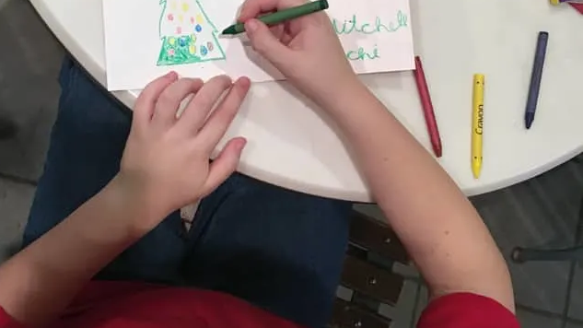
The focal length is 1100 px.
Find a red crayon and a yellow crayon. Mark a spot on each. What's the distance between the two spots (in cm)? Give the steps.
Red crayon: pixel (427, 108), depth: about 91.6 cm
Yellow crayon: pixel (477, 124), depth: about 92.2 cm
Offset across the image: about 4.5 cm
Depth offset = 92.2 - 91.6 = 0.6 cm
Straight-line distance = sqrt(offset across the image^2 + depth offset^2) = sqrt(4.5^2 + 0.6^2) = 4.5 cm
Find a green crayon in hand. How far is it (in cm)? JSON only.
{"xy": [280, 16], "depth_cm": 87.8}
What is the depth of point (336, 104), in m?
0.884
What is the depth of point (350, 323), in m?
1.119
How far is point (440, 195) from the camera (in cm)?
89.8
